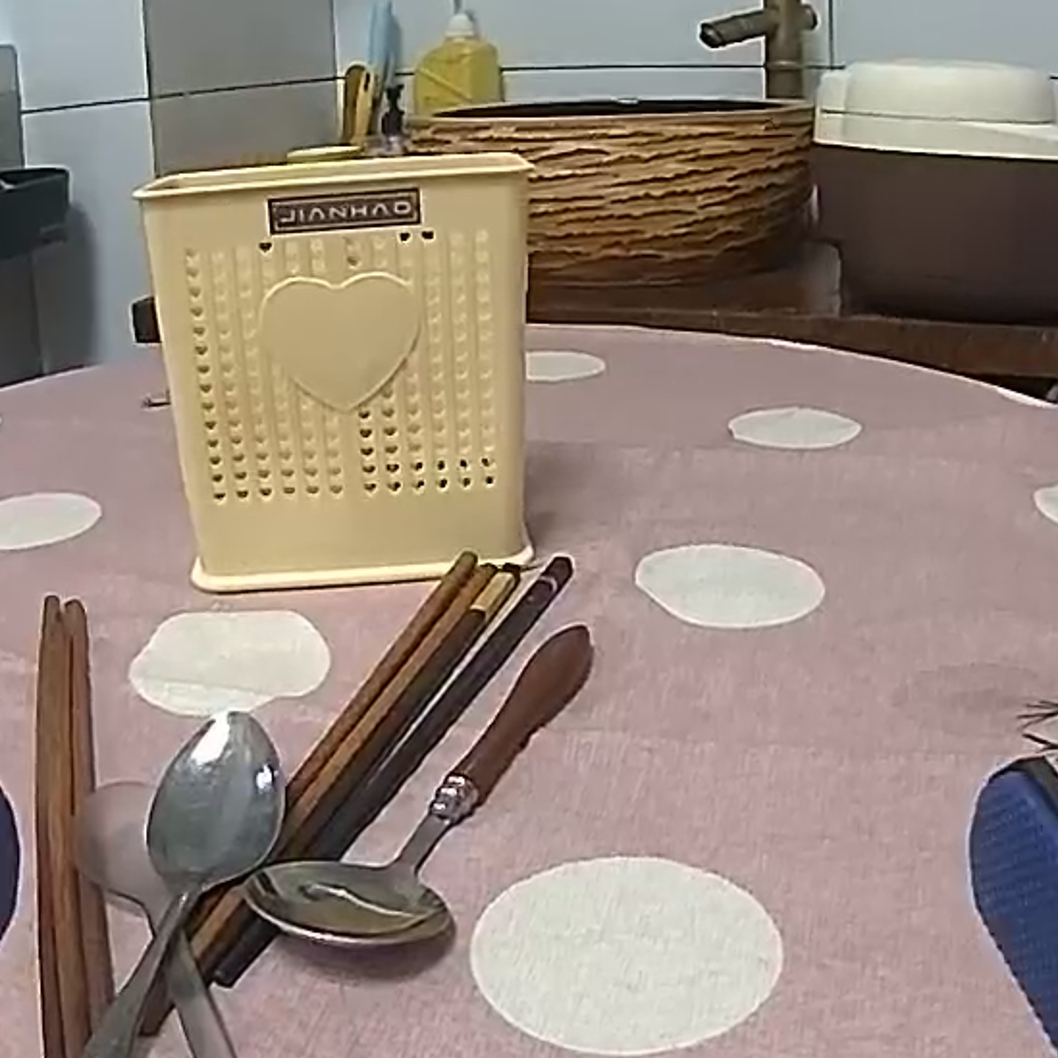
Question: Which vertical edge of the picture, right or left, is nearest to the cream perforated utensil holder located at <343, 343>?
A. left B. right
Answer: A

Question: If the right half of the photo were blacked out, could you still see the cream perforated utensil holder located at <343, 343>?
A. no B. yes
Answer: B

